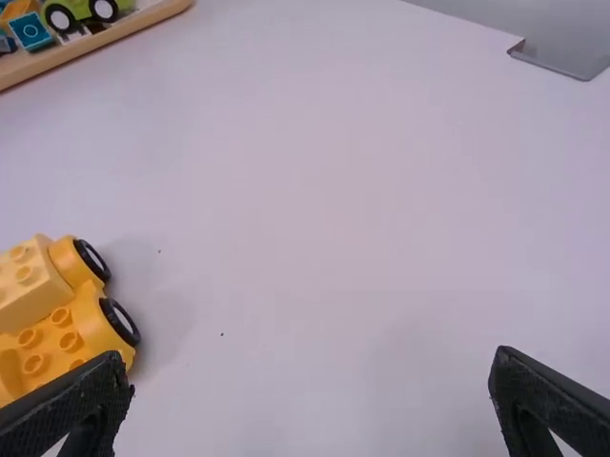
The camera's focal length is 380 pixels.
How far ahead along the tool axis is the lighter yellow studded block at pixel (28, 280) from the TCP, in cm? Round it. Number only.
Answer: 7
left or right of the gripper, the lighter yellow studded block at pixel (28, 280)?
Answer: left
